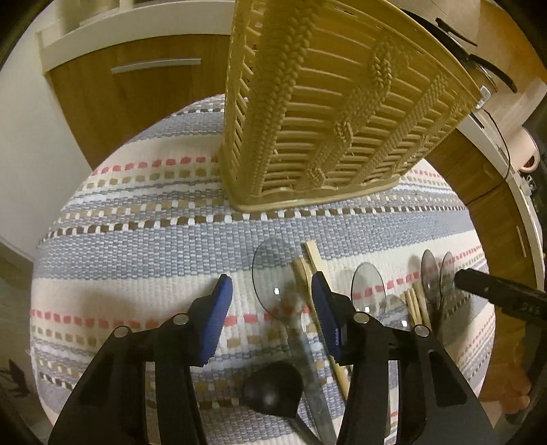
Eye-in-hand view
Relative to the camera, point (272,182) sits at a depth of 130 millimetres.
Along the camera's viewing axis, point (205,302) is 87 millimetres out.
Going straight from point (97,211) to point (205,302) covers 124 millimetres.
